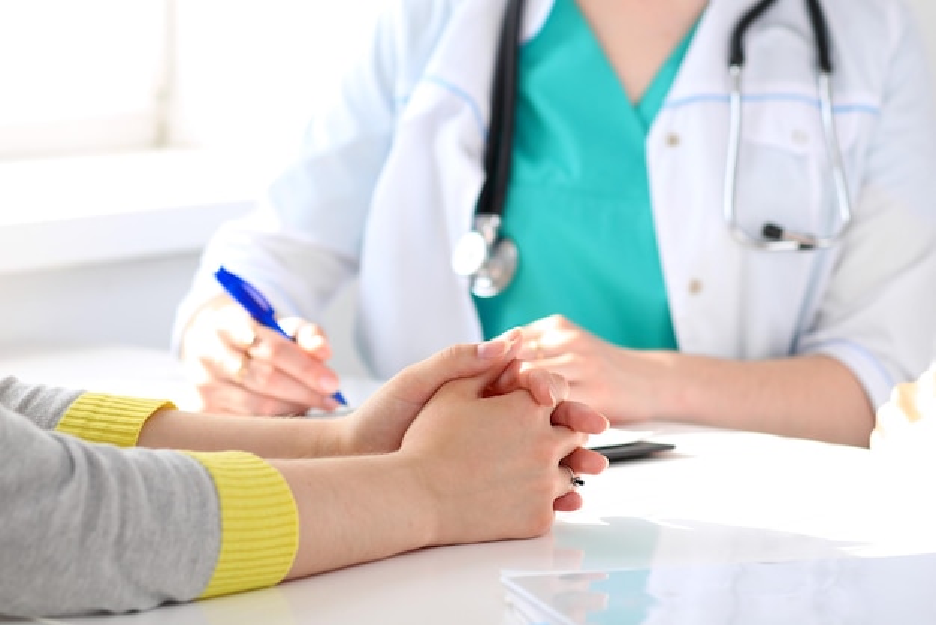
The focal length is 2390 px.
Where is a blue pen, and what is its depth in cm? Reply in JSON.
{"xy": [256, 307], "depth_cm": 175.8}
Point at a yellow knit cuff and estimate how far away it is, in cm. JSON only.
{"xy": [251, 522], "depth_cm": 129.9}
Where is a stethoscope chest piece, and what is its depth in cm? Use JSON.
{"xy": [486, 257], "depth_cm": 190.4}
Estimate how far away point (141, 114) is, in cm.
246.1
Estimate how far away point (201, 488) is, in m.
1.296
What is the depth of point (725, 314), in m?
1.911
